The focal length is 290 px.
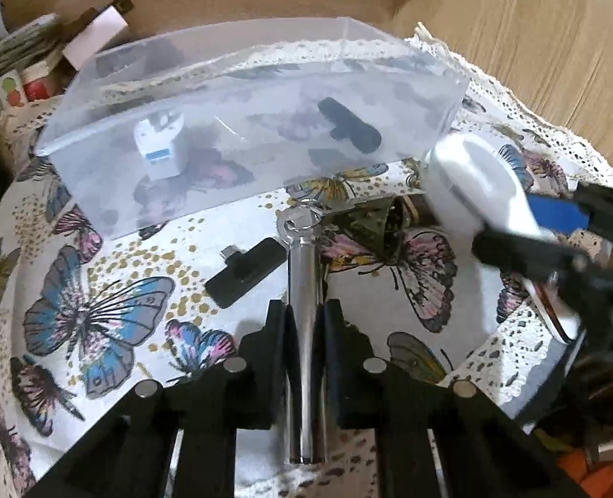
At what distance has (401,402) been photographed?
65 millimetres

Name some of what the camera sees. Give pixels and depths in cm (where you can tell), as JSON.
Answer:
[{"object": "small white adapter", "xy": [159, 149], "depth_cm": 11.7}, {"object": "butterfly-print tablecloth", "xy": [87, 309], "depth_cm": 12.0}, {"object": "slim chrome cylinder", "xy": [305, 290], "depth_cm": 12.3}, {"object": "clear plastic box", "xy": [239, 85]}, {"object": "black plug adapter", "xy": [245, 272], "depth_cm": 14.2}]

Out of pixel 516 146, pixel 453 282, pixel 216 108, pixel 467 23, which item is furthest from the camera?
pixel 467 23

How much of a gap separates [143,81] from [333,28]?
20.3 cm

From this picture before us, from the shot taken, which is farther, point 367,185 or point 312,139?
point 367,185

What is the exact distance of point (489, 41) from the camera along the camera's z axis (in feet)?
0.880

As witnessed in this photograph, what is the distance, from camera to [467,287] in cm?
14.9

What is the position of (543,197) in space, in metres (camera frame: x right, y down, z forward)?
(0.123, -0.025, 0.113)

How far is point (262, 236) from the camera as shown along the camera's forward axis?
15.8 centimetres

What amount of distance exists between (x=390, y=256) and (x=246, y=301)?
0.265 feet

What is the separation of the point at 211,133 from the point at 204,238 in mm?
57

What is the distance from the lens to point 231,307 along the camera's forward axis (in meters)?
0.134

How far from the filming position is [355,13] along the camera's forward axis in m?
0.365

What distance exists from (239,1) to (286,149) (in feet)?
1.030

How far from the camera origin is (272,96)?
121mm

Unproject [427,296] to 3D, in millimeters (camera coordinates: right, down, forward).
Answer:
(64, 26, 144)

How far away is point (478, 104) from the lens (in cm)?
31.5

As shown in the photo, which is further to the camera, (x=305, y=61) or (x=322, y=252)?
(x=305, y=61)
